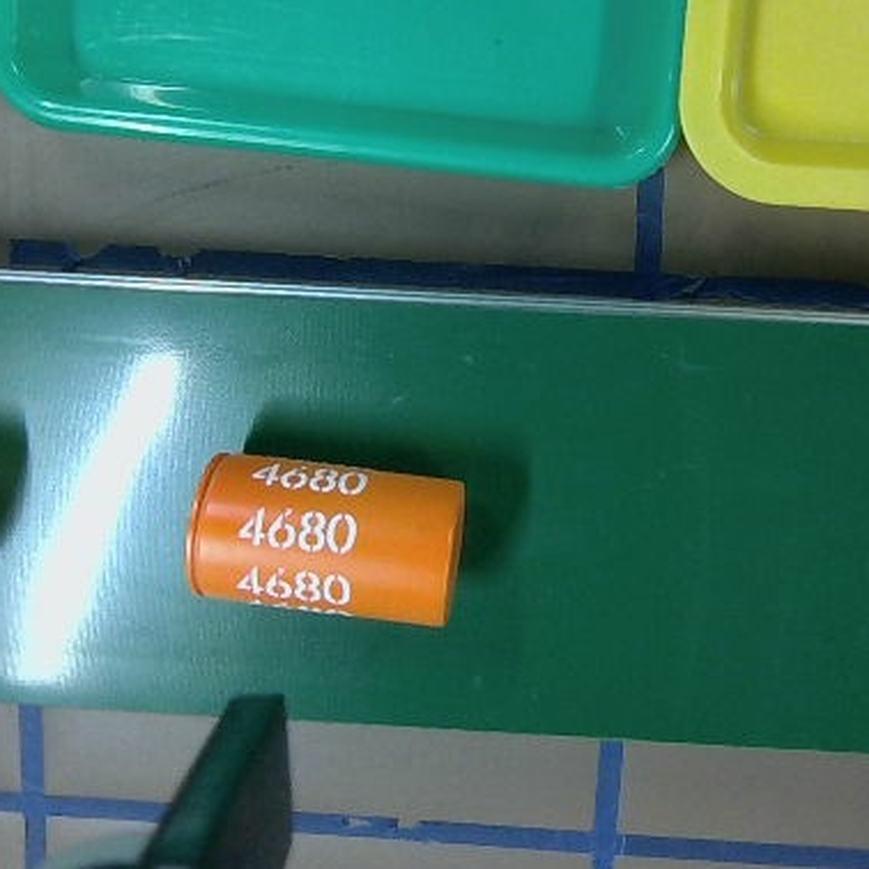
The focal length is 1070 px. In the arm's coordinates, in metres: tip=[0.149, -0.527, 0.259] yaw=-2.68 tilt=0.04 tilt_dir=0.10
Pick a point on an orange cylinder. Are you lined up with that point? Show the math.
Orange cylinder: at (295, 534)
Going straight down, the gripper lands at: (585, 447)
Gap right in the image ≈ -0.089 m
Gap up in the image ≈ -0.019 m
Image right, in the arm's axes = (cos(yaw), sin(yaw)) = (cos(-2.68), sin(-2.68)) = (-0.895, -0.445)
Image up, in the arm's axes = (-sin(yaw), cos(yaw)) = (0.445, -0.895)
Move = gap right · image right + gap up · image up = -0.089 · (-0.895, -0.445) + (-0.019) · (0.445, -0.895) = (0.071, 0.057) m
New position = tip + move = (0.149, -0.527) + (0.071, 0.057) = (0.220, -0.470) m
Distance to move = √(0.071² + 0.057²) = 0.091 m
Lined up (within 0.02 m)? 0.091 ≥ 0.02, so no
